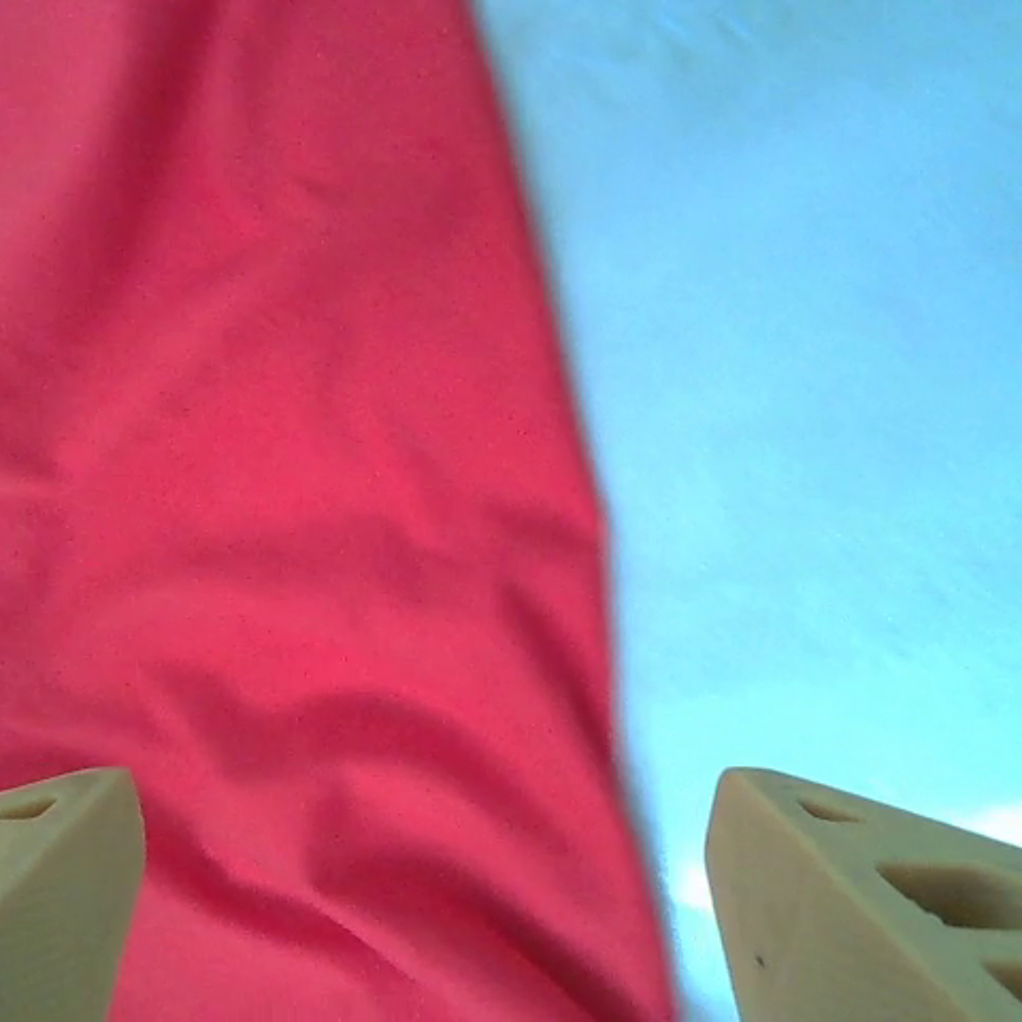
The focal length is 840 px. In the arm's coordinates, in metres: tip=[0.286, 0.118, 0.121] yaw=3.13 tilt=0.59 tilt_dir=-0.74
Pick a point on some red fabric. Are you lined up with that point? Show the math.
Red fabric: at (165, 458)
Where the gripper would land: (642, 614)
Offset right in the picture ≈ -0.139 m
Offset up in the picture ≈ 0.033 m
Picture right, in the arm's axes = (cos(yaw), sin(yaw)) = (cos(3.13), sin(3.13)) = (-1.000, 0.012)
Picture up, in the arm's axes = (-sin(yaw), cos(yaw)) = (-0.012, -1.000)
Move = offset right × picture right + offset up × picture up = -0.139 × (-1.000, 0.012) + 0.033 × (-0.012, -1.000) = (0.139, -0.035) m
Target = tip + move = (0.286, 0.118) + (0.139, -0.035) = (0.425, 0.083) m
Length of the move = √(0.139² + (-0.035)²) = 0.143 m
Lined up (within 0.02 m)? 0.143 ≥ 0.02, so no
